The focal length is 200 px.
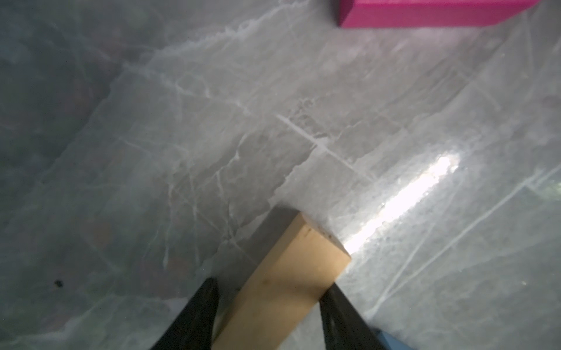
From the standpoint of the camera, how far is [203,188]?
0.268ft

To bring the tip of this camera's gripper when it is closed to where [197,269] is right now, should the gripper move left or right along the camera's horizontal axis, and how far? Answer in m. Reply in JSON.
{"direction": "left", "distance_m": 0.033}

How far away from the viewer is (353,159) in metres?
0.08

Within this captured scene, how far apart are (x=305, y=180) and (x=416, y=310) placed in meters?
0.08

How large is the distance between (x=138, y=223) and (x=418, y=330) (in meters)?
0.14

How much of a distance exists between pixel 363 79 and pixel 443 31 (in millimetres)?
31

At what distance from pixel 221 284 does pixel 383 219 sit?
7.5 cm

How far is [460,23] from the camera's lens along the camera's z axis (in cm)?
6.9

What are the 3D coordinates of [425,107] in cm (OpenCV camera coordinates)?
(5.9, -2.5, 7.5)

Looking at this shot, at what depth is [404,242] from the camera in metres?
0.09

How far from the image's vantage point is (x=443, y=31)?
7.0 cm

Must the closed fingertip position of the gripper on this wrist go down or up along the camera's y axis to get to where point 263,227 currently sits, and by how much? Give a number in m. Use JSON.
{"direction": "up", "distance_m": 0.030}

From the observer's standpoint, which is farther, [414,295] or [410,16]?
[414,295]

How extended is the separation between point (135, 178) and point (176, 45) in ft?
0.17

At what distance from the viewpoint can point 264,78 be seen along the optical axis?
74mm

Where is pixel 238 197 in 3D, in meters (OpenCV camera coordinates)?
(-0.014, 0.008, 0.082)

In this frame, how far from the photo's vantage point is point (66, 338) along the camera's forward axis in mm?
94

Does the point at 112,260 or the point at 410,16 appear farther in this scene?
the point at 112,260

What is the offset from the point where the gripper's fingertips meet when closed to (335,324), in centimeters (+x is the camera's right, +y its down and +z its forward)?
(2.4, 0.3, -2.0)

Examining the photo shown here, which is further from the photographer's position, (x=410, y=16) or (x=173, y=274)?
(x=173, y=274)

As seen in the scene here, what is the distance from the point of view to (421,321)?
3.62 inches

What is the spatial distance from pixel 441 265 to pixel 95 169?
0.15 metres

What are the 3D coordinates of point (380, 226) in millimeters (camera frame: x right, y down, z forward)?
(46, 20, 84)

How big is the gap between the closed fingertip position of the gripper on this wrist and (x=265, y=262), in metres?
0.02

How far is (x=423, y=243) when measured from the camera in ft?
0.28
